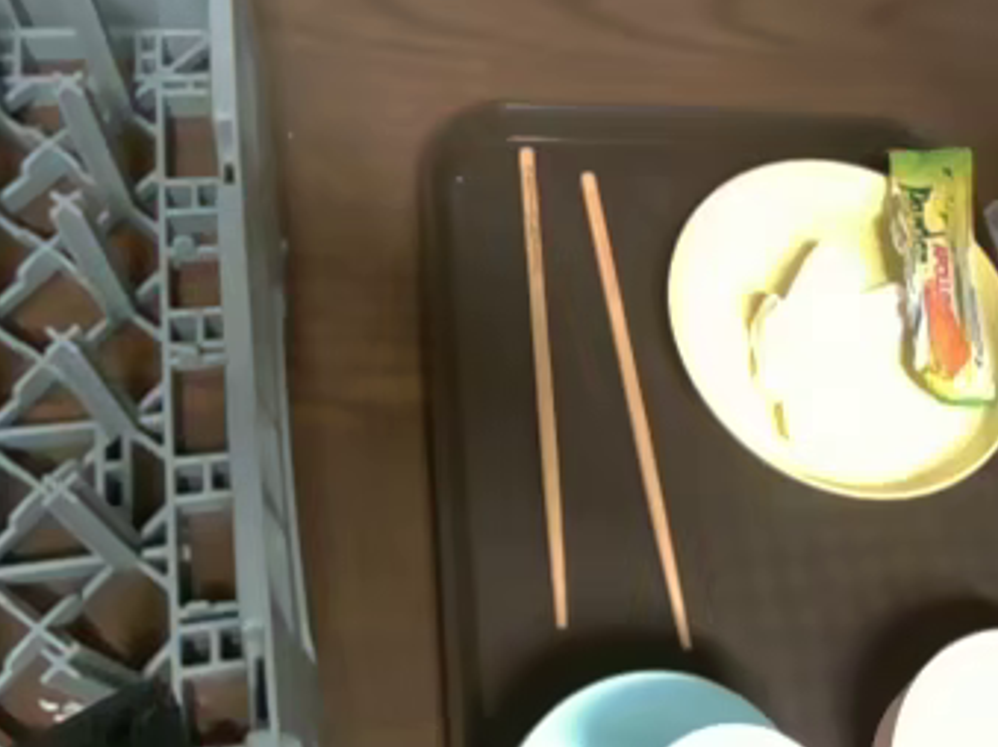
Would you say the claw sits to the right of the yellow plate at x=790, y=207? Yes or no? no
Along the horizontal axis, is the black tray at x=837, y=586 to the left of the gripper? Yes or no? no
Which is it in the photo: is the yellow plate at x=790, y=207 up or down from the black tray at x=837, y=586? up
